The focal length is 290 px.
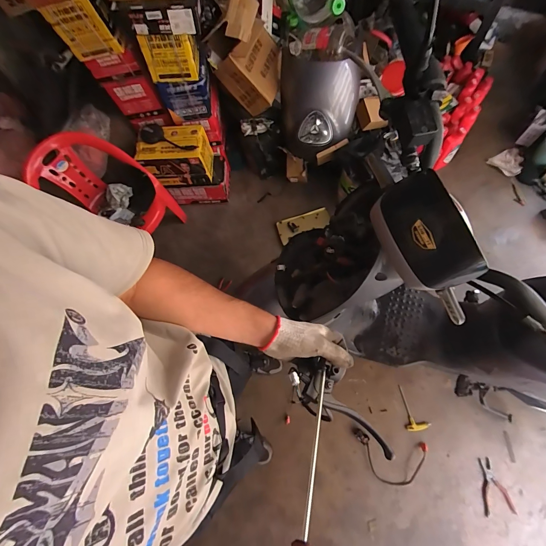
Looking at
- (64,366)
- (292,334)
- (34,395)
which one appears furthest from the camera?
(292,334)

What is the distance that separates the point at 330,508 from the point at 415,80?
152.4cm

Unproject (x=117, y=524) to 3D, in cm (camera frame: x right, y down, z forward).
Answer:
(-11.9, 19.3, 22.4)

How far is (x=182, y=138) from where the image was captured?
142.3 centimetres

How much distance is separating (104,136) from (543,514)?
8.601 ft

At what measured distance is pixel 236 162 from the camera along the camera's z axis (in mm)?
1727

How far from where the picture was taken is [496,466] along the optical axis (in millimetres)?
1245

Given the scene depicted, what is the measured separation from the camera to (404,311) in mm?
1177

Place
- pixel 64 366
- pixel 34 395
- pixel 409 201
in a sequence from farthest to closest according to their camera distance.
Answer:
pixel 409 201 → pixel 64 366 → pixel 34 395

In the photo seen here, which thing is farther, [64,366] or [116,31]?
[116,31]

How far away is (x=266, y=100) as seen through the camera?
1396mm

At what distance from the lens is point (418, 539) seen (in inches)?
47.30

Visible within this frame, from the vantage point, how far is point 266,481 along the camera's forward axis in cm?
126.5

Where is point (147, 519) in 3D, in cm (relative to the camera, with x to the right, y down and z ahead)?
(-10.8, 21.1, 25.0)

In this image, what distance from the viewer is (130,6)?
0.97m

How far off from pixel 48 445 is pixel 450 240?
589mm

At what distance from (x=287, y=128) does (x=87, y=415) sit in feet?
5.55

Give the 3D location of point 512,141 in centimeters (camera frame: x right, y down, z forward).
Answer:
(149.0, -81.9, 181.6)

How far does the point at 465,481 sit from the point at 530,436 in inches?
13.69

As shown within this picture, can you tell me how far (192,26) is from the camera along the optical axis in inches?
39.86

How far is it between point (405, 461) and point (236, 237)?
4.460 ft

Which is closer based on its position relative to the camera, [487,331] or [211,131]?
[487,331]
